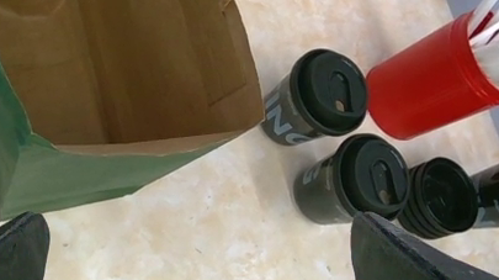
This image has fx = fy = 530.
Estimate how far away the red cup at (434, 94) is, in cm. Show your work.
Actual span ≈ 10.1 cm
Edge pixels: (411, 46), (449, 124)
Apparent span = √((449 - 411)² + (124 - 46)²) = 87 px
Depth = focal length × actual span / apparent span = 530 × 10.1 / 87 = 61.5 cm
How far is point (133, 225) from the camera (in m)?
0.502
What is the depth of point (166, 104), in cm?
34.9
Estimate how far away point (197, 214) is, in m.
0.534
